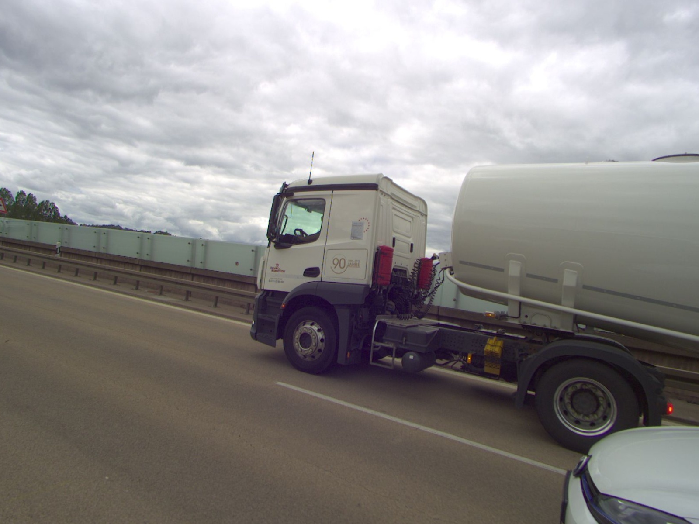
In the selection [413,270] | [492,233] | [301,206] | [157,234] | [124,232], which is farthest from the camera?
[124,232]

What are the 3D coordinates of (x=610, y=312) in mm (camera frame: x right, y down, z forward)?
(3081, 578, 5196)

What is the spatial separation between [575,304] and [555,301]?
229mm

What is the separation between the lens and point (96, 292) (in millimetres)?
13385

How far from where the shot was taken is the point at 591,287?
5.10 m

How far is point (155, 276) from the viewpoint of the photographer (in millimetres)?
14076

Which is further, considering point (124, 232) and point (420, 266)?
point (124, 232)

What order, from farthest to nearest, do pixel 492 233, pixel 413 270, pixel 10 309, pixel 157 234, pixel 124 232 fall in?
pixel 124 232, pixel 157 234, pixel 10 309, pixel 413 270, pixel 492 233

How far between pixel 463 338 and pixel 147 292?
12.4 metres

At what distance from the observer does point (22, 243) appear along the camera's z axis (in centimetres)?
2124

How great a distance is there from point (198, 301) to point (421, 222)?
9.73m

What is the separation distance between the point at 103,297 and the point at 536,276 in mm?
11881

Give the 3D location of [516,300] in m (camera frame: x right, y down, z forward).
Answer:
(2.23, 0.49, 5.84)

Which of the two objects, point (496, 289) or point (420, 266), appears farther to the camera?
point (420, 266)

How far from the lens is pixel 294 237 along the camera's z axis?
6.51 meters

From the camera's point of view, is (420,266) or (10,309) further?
(10,309)

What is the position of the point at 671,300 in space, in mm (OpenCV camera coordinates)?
(3413, 392, 4680)

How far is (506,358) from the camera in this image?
19.3 ft

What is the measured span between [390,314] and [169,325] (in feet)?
17.2

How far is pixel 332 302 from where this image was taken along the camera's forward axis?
6695mm

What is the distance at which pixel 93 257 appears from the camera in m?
18.1

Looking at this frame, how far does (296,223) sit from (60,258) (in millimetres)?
15149

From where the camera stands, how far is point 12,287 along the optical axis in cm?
1172
